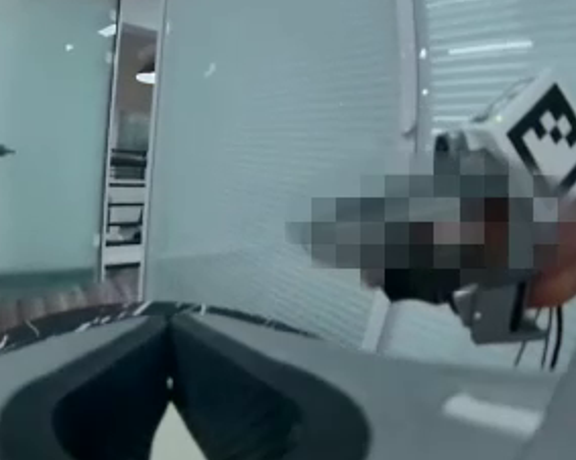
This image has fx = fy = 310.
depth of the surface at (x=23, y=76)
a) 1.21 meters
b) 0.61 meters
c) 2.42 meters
a
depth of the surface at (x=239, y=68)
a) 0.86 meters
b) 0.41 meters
a
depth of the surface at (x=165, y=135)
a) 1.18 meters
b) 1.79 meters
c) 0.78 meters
a
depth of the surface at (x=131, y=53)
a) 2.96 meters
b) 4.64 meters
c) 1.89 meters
c
